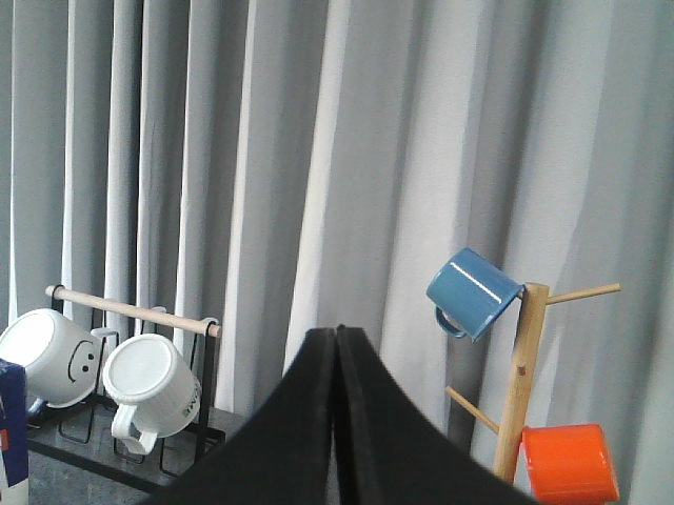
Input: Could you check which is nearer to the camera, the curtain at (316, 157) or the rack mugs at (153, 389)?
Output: Pretty sure it's the rack mugs.
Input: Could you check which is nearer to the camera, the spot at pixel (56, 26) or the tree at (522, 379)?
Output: Pretty sure it's the tree at (522, 379).
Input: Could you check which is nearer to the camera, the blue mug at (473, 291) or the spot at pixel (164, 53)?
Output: Pretty sure it's the blue mug at (473, 291).
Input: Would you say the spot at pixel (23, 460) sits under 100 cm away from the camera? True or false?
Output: True
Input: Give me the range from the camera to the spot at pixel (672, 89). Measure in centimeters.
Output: 55.7 cm or so.
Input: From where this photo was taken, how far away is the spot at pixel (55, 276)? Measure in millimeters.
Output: Depth: 880 mm.
